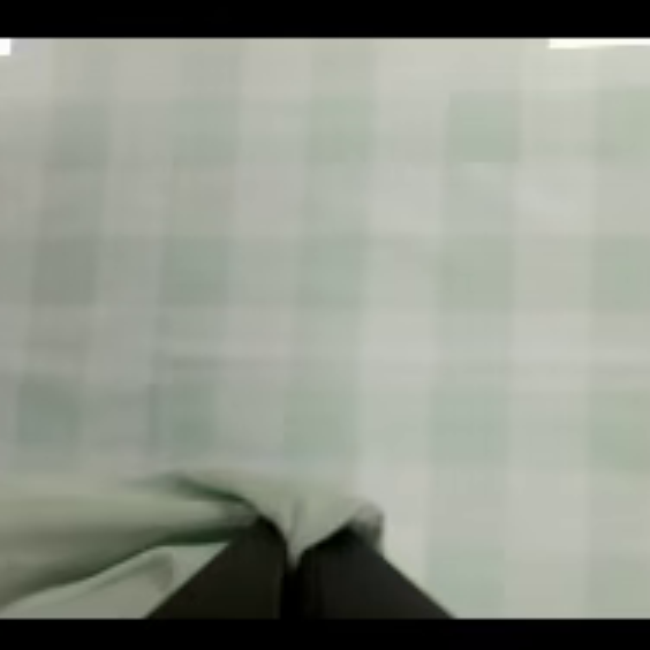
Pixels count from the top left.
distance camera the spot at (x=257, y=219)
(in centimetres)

45.7 cm

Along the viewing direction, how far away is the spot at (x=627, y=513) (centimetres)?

39.8 cm

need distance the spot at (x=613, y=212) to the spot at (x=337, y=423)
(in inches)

7.3 in

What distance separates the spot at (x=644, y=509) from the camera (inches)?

15.7 in

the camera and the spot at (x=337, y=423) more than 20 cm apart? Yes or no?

yes

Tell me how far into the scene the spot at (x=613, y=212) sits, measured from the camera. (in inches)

17.1 in

